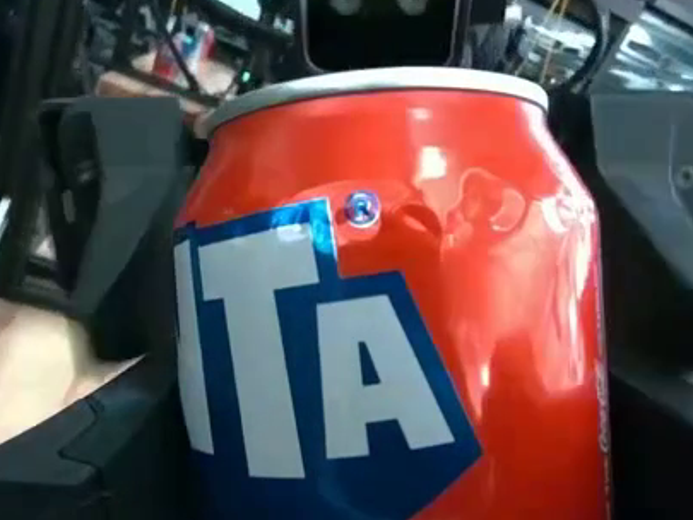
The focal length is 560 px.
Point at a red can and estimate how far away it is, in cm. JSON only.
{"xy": [394, 351], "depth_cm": 6.6}
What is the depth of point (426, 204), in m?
0.067
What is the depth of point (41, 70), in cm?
45.5
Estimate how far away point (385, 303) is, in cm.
6.6
